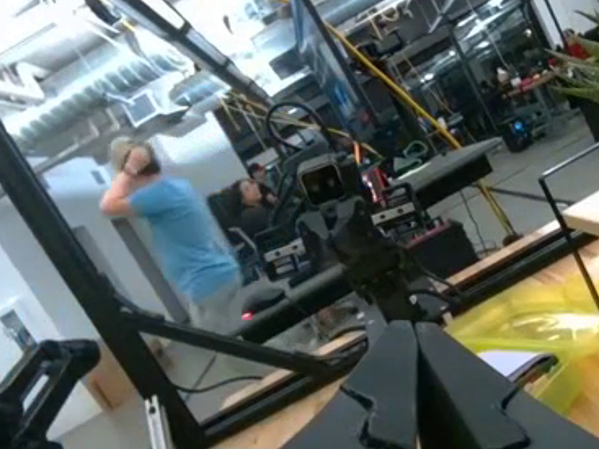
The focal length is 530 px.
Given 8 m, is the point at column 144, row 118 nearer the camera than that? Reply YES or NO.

YES

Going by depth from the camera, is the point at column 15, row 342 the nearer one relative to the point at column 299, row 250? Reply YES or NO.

NO

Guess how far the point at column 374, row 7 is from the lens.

Roughly 5.34 m from the viewpoint.

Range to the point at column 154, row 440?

It's roughly 0.73 m from the lens.

